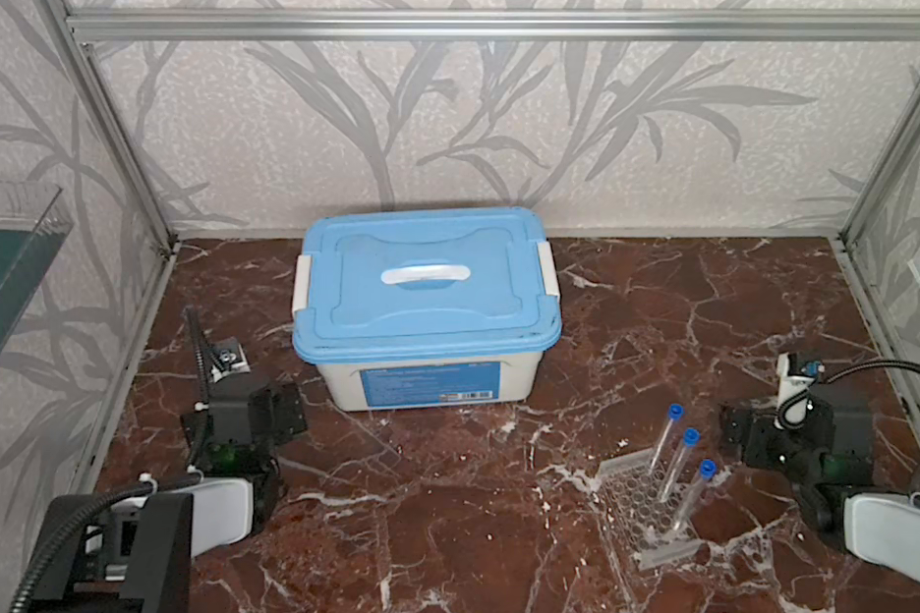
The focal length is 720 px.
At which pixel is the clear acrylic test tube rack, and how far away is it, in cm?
(661, 532), 90.0 cm
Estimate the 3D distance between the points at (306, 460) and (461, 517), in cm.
22.4
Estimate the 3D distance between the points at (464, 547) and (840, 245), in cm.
85.1
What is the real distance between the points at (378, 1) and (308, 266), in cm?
36.6
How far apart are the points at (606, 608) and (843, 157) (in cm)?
80.8
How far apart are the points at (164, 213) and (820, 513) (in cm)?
106.8
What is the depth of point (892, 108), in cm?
110.1
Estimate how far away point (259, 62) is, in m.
1.029
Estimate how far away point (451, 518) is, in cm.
91.9
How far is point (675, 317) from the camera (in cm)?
112.5
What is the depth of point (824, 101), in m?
1.095
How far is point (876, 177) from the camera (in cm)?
116.8
